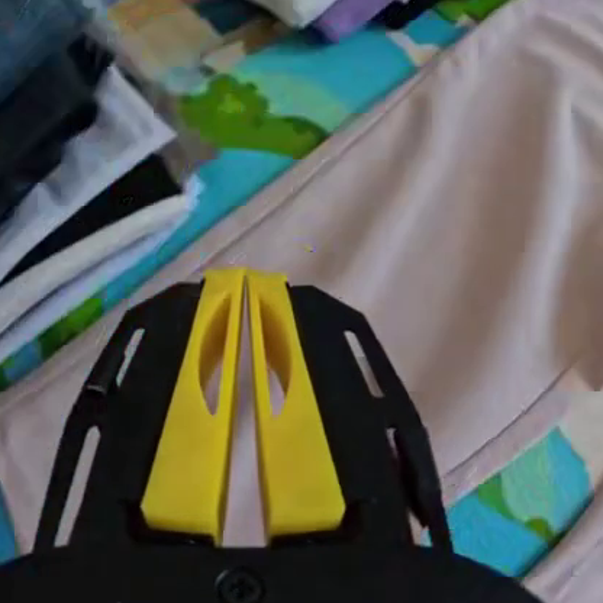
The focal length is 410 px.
estimated depth of the spot at pixel <479, 9>	15in
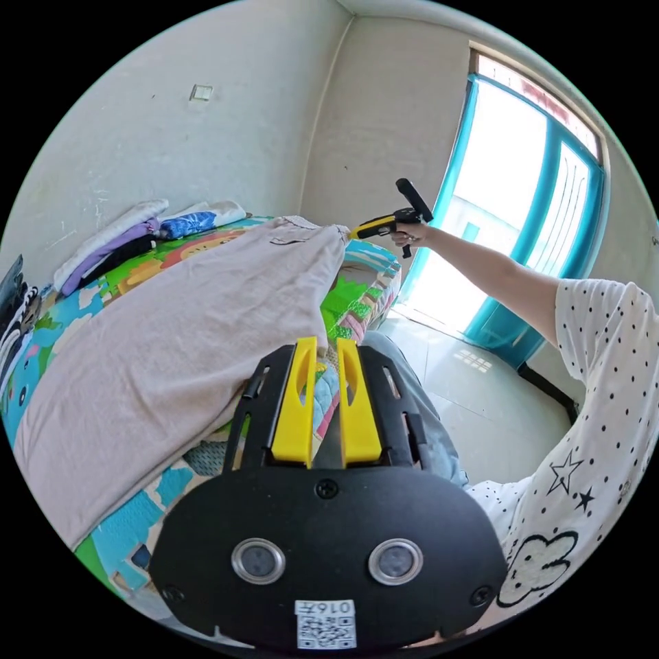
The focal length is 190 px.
estimated depth of the spot at pixel <370, 248>	26in
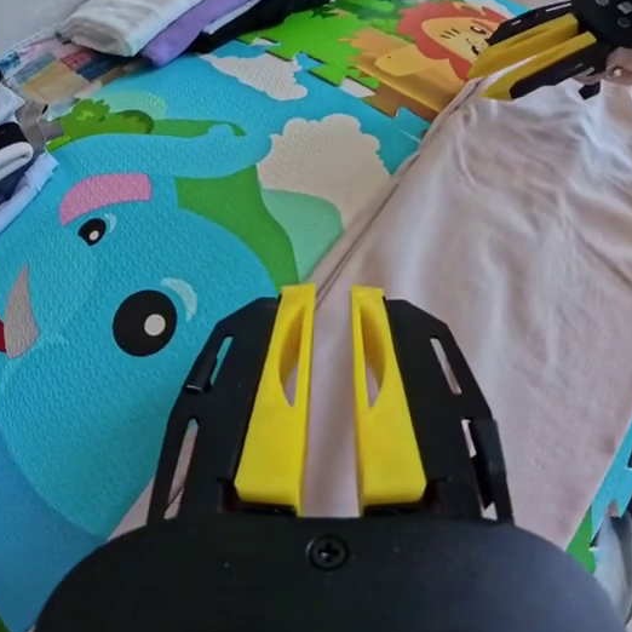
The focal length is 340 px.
estimated depth of the spot at pixel <346, 206>	12in
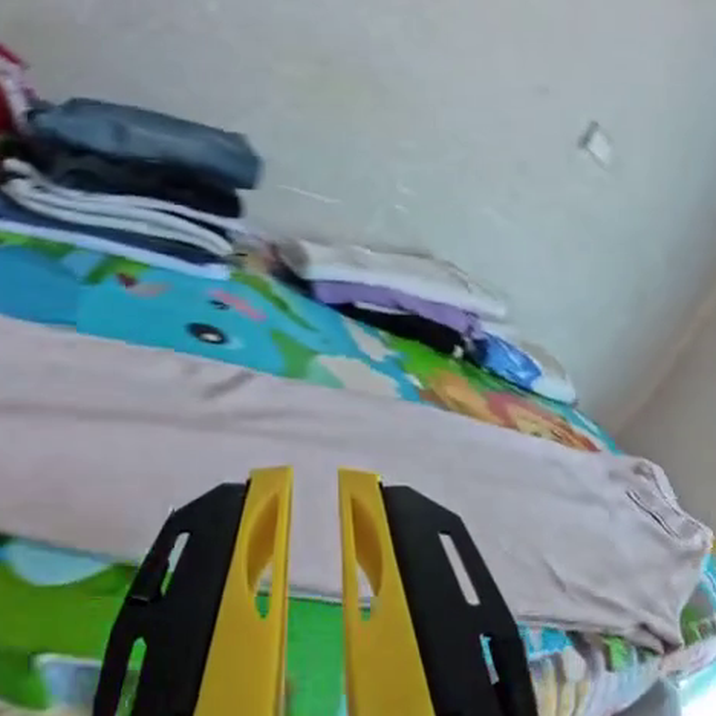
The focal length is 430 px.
estimated depth of the spot at pixel <193, 649>	2in
